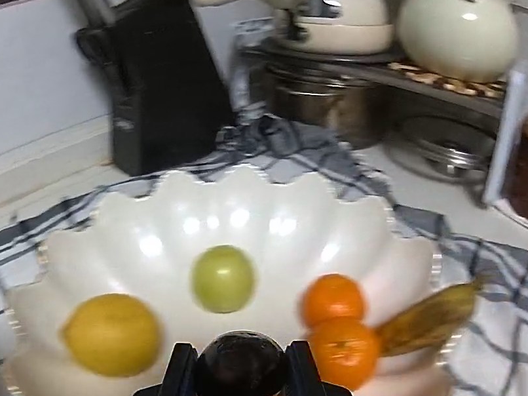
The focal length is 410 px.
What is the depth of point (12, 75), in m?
0.412
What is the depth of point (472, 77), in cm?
38.9
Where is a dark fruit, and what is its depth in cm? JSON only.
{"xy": [242, 369], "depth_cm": 11.2}
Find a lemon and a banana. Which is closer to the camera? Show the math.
Lemon: at (111, 334), depth ≈ 22.5 cm
Banana: at (424, 324), depth ≈ 19.4 cm
Depths: 19.4 < 22.5
Closer to the camera: banana
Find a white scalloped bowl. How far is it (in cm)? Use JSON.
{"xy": [297, 233], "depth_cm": 34.1}
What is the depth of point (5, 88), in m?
0.414
